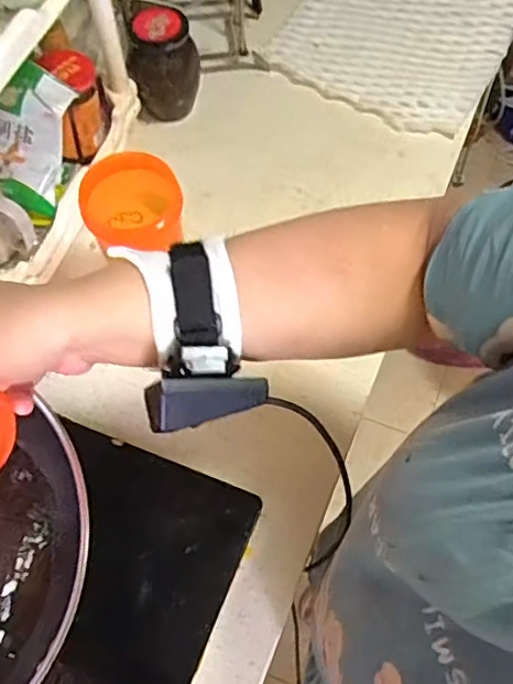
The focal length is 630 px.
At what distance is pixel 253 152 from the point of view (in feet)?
2.714

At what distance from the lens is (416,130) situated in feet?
2.745

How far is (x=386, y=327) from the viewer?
0.377 metres

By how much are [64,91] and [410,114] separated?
43.2 centimetres

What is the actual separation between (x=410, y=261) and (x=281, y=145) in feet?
1.657

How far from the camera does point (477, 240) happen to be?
32.4cm

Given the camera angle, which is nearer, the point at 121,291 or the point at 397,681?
the point at 397,681

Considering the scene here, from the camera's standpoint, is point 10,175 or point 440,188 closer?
point 10,175

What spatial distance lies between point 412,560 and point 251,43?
794mm

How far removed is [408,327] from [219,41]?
710mm

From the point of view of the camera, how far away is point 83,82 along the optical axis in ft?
2.344

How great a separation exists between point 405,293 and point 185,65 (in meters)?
0.565

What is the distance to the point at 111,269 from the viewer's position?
1.204 ft

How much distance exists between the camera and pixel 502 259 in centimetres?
30.7

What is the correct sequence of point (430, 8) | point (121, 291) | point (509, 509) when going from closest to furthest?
point (509, 509), point (121, 291), point (430, 8)

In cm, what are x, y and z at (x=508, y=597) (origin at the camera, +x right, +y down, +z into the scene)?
(10.3, 10.4, 24.7)

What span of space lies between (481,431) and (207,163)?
0.609 metres

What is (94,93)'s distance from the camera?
2.426ft

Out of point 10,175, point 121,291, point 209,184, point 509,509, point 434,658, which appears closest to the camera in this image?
point 509,509

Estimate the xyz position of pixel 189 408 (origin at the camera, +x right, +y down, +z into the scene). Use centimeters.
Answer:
(-3.8, 3.9, 36.1)

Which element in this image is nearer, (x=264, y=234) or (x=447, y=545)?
(x=447, y=545)

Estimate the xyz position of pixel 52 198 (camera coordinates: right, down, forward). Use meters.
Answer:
(-0.230, -0.159, 0.726)

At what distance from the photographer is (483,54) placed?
34.81 inches
